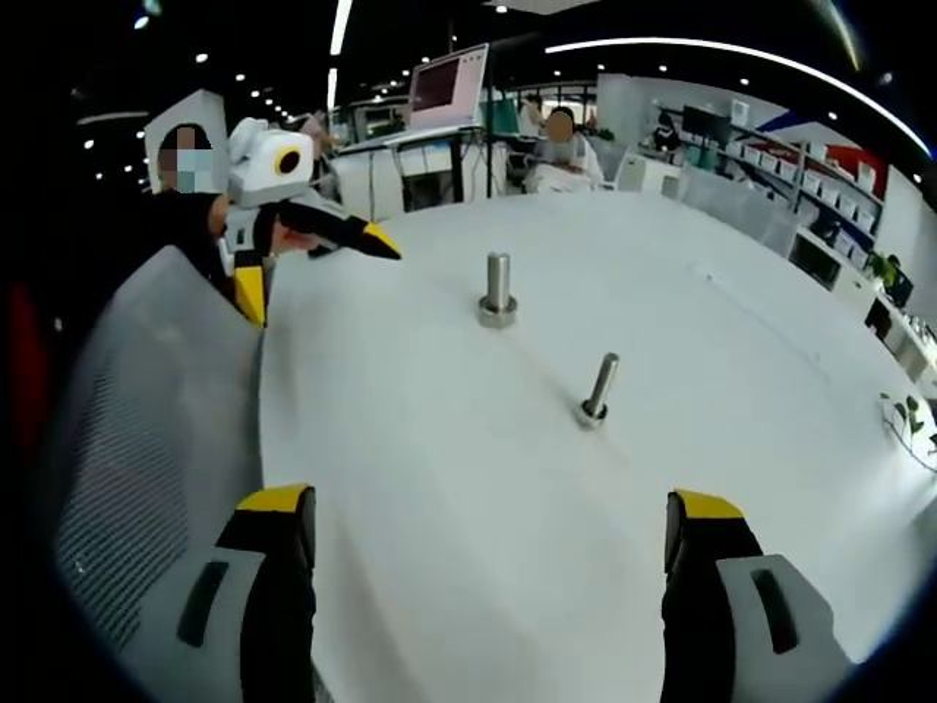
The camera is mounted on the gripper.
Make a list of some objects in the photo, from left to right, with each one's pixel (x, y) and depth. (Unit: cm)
1. white desk: [371, 180], 175.7 cm
2. white desk: [492, 425], 20.5 cm
3. silver metal bolt: [497, 309], 27.3 cm
4. silver metal bolt: [592, 413], 19.2 cm
5. gray mesh chair: [611, 155], 224.8 cm
6. gray mesh chair: [630, 176], 256.6 cm
7. white desk: [656, 172], 249.2 cm

